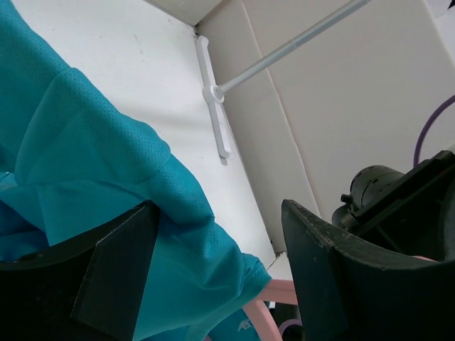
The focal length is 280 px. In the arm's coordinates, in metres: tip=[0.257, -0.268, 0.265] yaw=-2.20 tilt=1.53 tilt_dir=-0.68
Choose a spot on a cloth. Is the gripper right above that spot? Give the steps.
Cloth: pixel (79, 163)
Spot straight below the gripper: (14, 279)
Gap right in the image ≈ -0.058 m (as if seen from straight overhead; perspective puts the point's pixel right of the landing spot)
Gap up in the image ≈ 0.012 m
Image right, in the arm's axes = (cos(yaw), sin(yaw)) = (cos(-2.20), sin(-2.20)) = (-0.589, -0.808)
Image up, in the arm's axes = (-sin(yaw), cos(yaw)) = (0.808, -0.589)
Move = gap right × image right + gap up × image up = -0.058 × (-0.589, -0.808) + 0.012 × (0.808, -0.589) = (0.044, 0.040) m
Goal = tip + move = (0.257, -0.268) + (0.044, 0.040) = (0.301, -0.228) m
Length of the move = √(0.044² + 0.040²) = 0.059 m
Lined up (within 0.02 m)? 0.059 ≥ 0.02, so no
